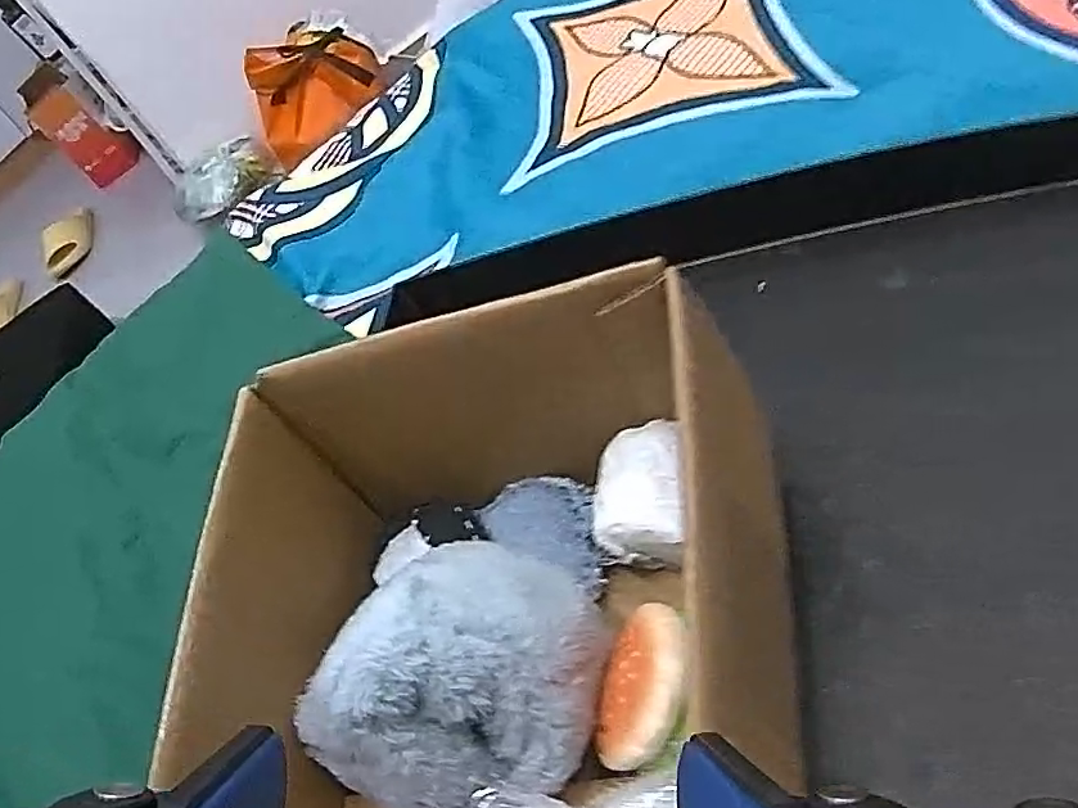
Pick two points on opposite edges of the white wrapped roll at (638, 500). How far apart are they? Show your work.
True size ≈ 4.5 cm
Opposite edges: (638, 427), (638, 568)
Apparent size = 568 - 427 = 141 px
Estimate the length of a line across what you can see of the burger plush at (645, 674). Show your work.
True size ≈ 4.6 cm
Opposite edges: (630, 772), (657, 602)
Apparent size = √((657 - 630)² + (772 - 602)²) = 172 px
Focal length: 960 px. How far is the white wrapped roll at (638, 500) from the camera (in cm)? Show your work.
Distance from the camera = focal length · true size / apparent size = 960 · 4.5 / 141 = 30.6 cm
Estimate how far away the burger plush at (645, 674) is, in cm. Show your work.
Distance from the camera = focal length · true size / apparent size = 960 · 4.6 / 172 = 25.7 cm
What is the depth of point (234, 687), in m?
0.278
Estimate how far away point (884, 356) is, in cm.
31.6
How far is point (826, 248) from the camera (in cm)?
35.0
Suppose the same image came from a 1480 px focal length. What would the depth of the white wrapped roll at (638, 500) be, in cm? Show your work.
Distance from the camera = focal length · true size / apparent size = 1480 · 4.5 / 141 = 47.2 cm
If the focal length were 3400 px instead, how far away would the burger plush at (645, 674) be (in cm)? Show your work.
Distance from the camera = focal length · true size / apparent size = 3400 · 4.6 / 172 = 90.9 cm
